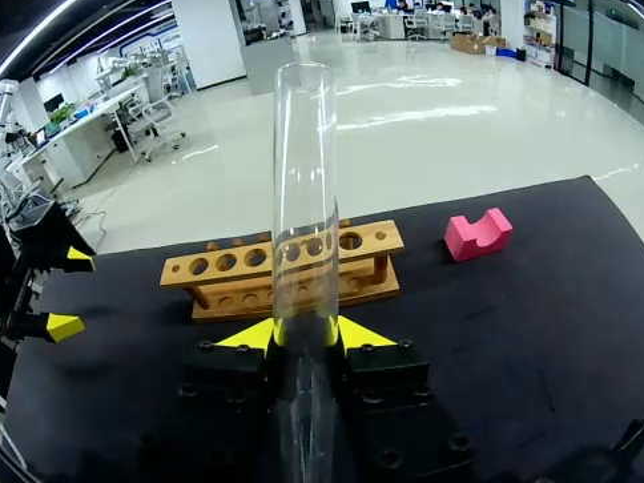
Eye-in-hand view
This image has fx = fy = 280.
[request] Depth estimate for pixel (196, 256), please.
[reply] 0.27 meters
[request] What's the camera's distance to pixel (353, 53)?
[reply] 4.20 meters
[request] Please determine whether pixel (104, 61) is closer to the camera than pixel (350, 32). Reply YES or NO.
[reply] YES
